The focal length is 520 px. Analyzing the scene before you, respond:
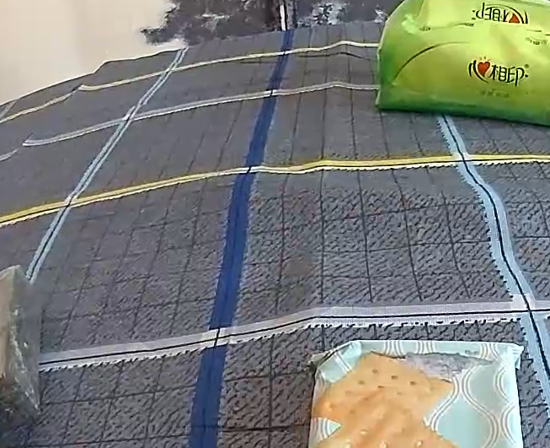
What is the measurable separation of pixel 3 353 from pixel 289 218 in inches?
4.89

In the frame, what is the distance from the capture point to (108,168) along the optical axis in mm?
302

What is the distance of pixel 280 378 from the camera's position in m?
0.151

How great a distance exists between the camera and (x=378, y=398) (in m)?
0.119

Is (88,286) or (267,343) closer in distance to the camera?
(267,343)

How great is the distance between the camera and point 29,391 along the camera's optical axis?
0.156 metres

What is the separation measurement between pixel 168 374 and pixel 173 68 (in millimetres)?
351

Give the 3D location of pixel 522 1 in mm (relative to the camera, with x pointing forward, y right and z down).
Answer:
(277, 138, -147)

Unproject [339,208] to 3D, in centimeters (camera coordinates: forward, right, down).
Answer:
(21.8, 2.7, -0.6)

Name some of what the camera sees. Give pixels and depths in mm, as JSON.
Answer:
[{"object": "green tissue pack", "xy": [496, 61], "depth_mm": 251}, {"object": "blue sea-salt soda cracker pack", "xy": [403, 432], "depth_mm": 110}]

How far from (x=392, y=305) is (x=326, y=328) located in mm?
24

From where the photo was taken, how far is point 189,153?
291 mm

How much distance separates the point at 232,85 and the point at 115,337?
0.795ft

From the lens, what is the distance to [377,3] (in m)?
0.612

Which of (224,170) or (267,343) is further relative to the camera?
(224,170)

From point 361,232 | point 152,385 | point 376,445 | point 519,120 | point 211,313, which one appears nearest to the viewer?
point 376,445

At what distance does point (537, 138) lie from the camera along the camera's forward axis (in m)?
0.252

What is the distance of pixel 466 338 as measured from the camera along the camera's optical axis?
5.88 inches
